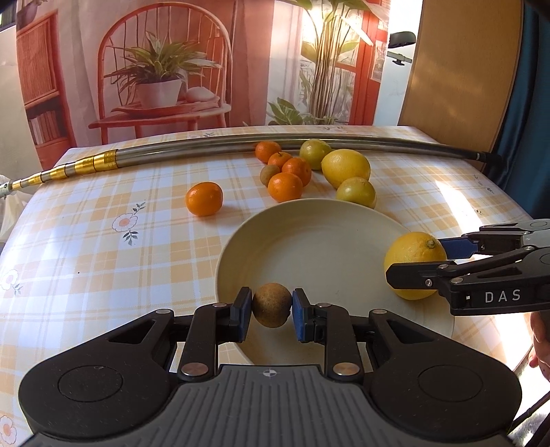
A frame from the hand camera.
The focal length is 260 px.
**Question:** What's the depth of the lone orange at (204, 198) in this frame? Report lengths in centimetres. A rough figure will do.
**Answer:** 25

**Question:** Which is at less depth: the small brown fruit at (271, 304) or the counter at (86, 248)?
**Answer:** small brown fruit

**Question:** Can you tell whether the lone orange at (204, 198) is broader than 2 centimetres? (Y/N)
**Answer:** Y

**Question:** What's the z-distance of the plate at (309, 237) from the camera? Report lengths in centimetres. A rough figure will do.
**Answer:** 24

**Question:** Tell me how far into the scene the long metal pole at (206, 148) sits, measured from the camera. Report lengths in centimetres. A rough figure will do.
**Answer:** 36

